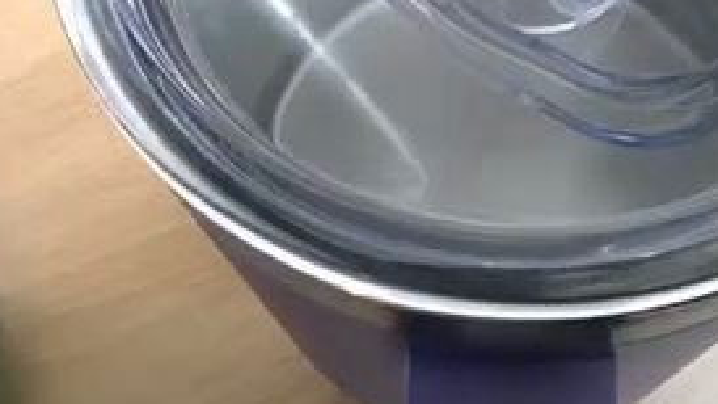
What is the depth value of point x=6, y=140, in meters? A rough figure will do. 0.22 meters
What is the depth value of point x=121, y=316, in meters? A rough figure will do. 0.19 meters
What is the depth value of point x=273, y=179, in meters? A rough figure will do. 0.08 meters
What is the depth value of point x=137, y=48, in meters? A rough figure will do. 0.08 meters
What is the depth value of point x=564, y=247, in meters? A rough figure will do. 0.07 meters
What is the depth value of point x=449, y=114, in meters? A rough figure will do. 0.13 meters
